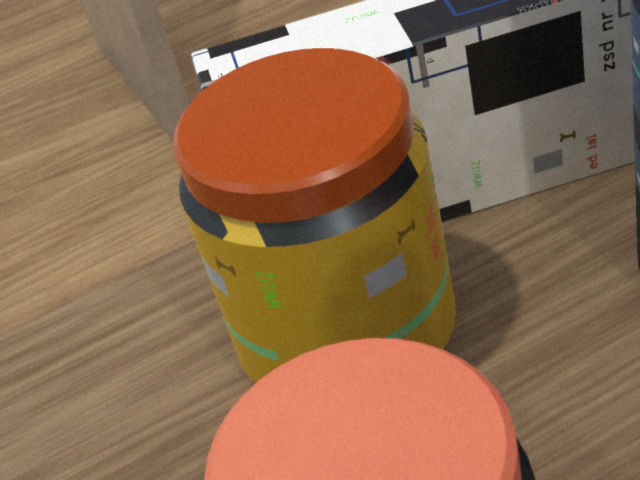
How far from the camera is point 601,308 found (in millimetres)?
403

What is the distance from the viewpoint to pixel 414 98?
1.361 feet

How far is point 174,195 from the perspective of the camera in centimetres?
170.5

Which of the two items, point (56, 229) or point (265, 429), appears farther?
point (56, 229)

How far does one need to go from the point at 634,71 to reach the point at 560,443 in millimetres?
121

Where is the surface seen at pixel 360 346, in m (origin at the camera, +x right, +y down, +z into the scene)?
(0.009, 0.024, 0.260)

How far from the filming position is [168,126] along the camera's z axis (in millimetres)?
1784

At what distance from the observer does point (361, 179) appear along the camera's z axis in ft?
1.10

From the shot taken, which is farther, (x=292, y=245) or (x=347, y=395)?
(x=292, y=245)

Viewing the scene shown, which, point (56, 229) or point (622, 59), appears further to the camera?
point (56, 229)

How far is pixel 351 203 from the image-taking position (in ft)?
1.11

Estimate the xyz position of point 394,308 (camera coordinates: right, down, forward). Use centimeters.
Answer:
(2.4, 2.2, 36.5)

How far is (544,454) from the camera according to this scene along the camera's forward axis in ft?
1.19

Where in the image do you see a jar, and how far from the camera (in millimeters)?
(314, 206), 333 millimeters

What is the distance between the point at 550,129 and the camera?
1.438 feet

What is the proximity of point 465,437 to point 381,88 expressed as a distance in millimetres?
150

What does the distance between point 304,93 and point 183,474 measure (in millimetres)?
135

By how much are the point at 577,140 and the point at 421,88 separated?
0.07 m
